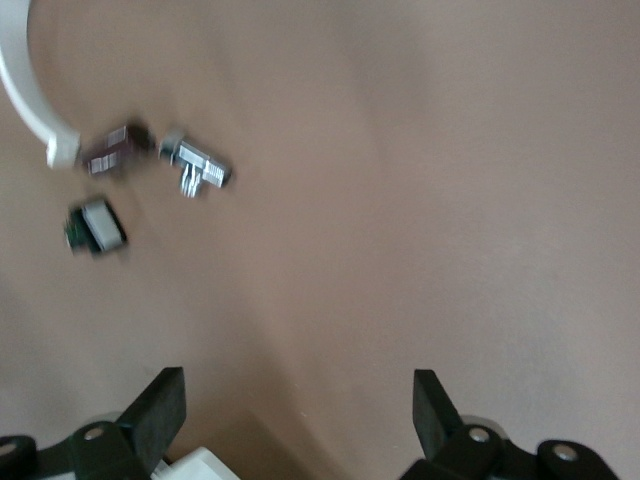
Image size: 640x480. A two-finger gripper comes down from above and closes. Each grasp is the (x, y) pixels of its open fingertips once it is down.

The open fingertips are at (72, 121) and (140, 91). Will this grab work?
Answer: No

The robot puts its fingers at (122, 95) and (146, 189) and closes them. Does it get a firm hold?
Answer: Yes

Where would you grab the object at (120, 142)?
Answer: [[110, 125], [138, 176]]

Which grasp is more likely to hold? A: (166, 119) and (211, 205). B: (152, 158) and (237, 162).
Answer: A

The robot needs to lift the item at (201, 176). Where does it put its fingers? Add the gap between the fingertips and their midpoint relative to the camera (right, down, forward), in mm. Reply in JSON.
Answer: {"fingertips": [[184, 198], [210, 140]], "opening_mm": 60, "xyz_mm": [-108, -63, 330]}

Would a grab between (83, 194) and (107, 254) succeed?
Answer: Yes

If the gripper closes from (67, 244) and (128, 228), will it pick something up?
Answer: Yes

